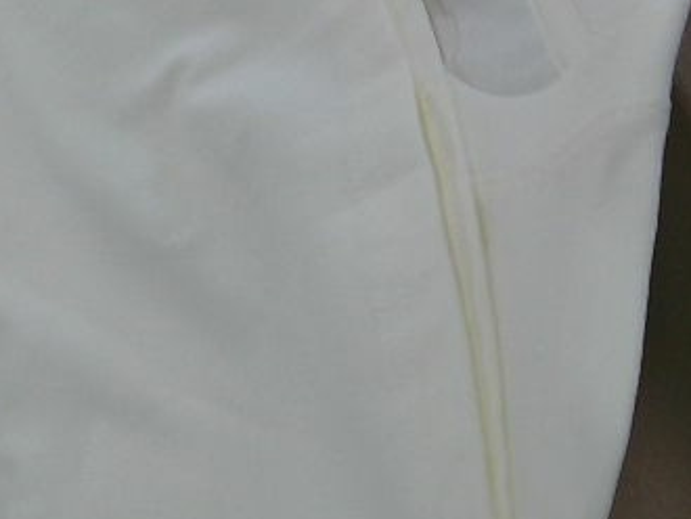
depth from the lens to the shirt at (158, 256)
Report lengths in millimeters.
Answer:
That's 312 millimeters.
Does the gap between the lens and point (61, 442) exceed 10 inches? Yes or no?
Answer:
Yes
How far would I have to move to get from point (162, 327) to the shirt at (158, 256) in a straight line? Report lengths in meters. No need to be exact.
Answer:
0.02 meters
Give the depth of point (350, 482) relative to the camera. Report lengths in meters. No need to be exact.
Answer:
Depth: 0.27 meters.
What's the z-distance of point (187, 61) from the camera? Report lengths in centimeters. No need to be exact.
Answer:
Depth: 31 centimeters.
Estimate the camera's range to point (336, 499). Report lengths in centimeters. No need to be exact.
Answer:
28 centimeters or so.
